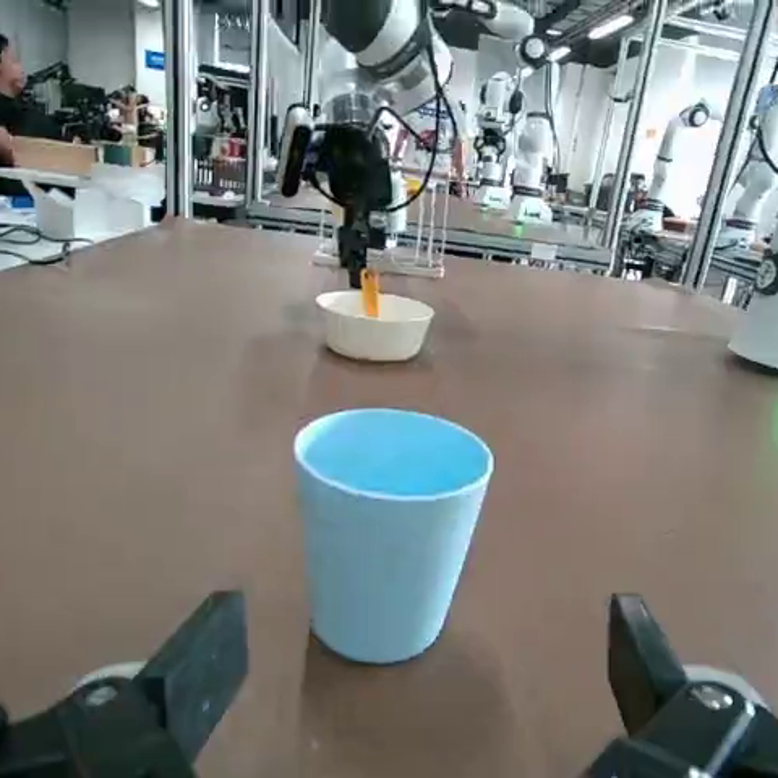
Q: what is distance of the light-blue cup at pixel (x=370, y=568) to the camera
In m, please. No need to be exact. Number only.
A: 0.23
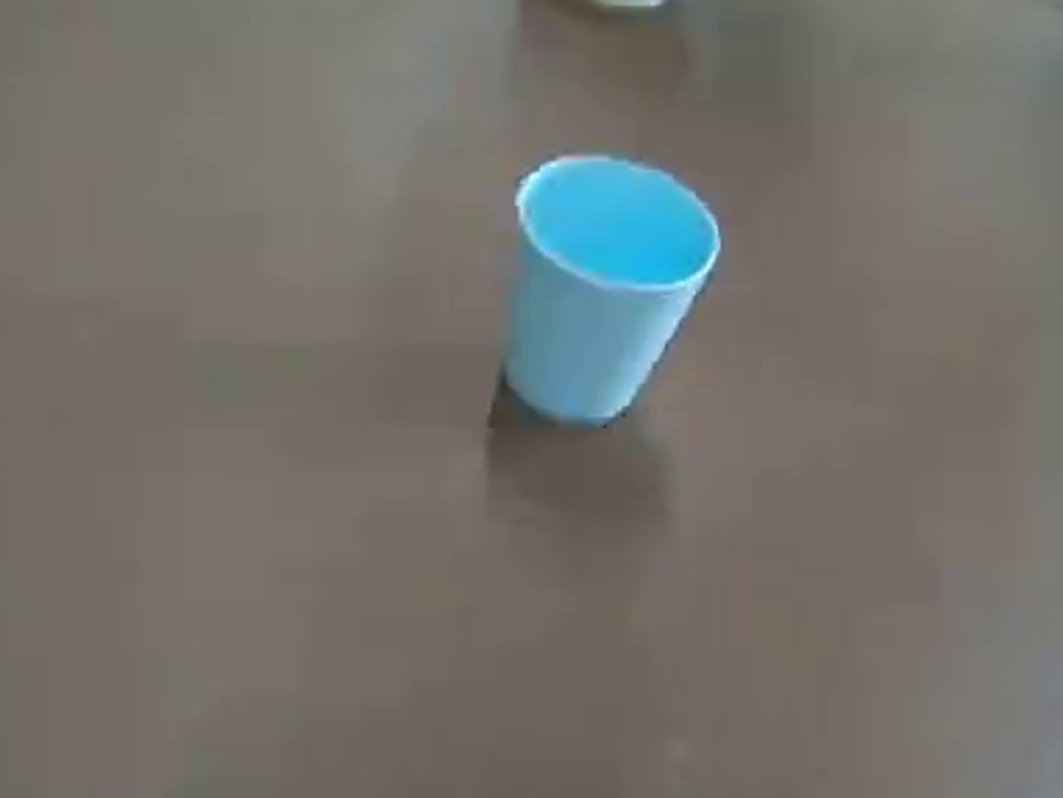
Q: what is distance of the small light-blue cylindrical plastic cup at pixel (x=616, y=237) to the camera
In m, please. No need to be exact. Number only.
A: 0.44
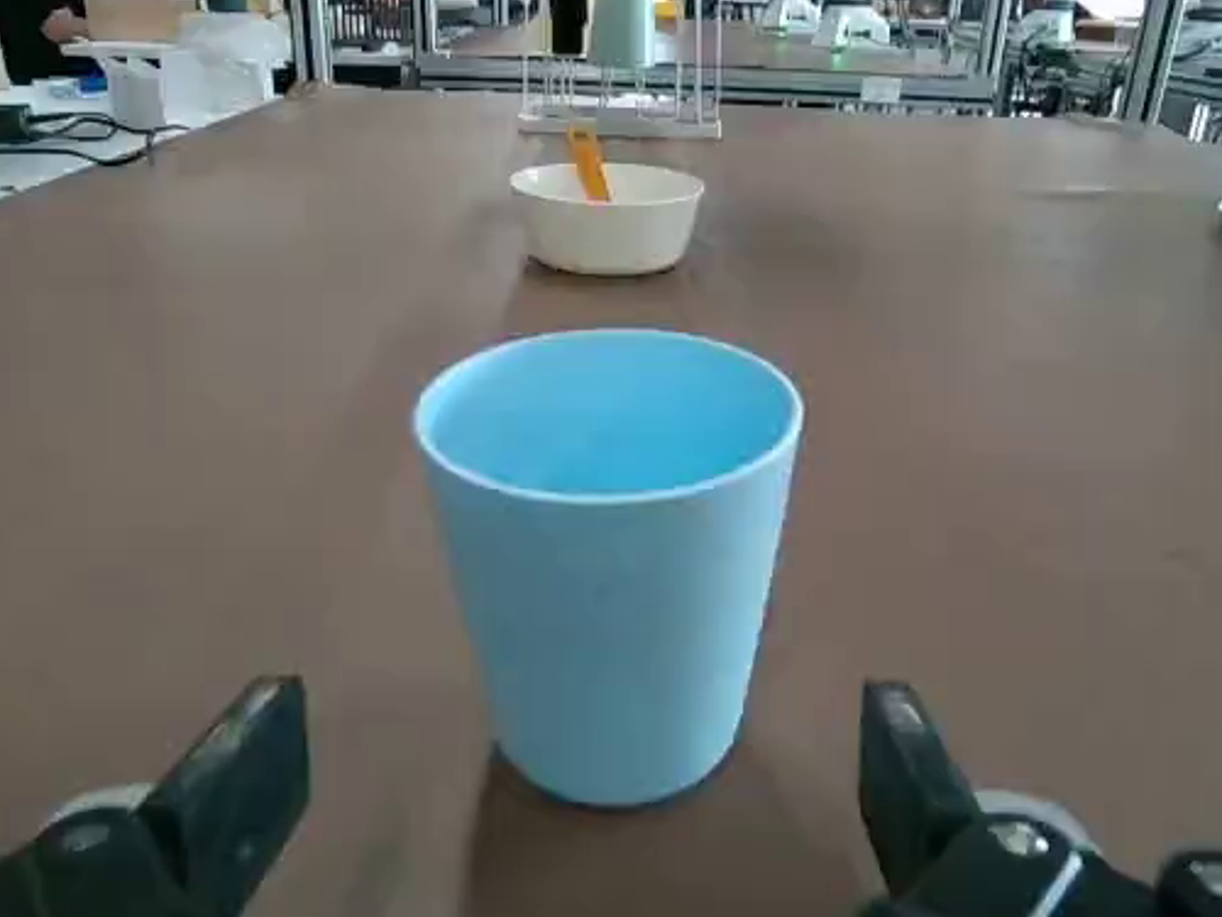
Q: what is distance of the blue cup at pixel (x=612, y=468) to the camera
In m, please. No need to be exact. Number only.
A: 0.23
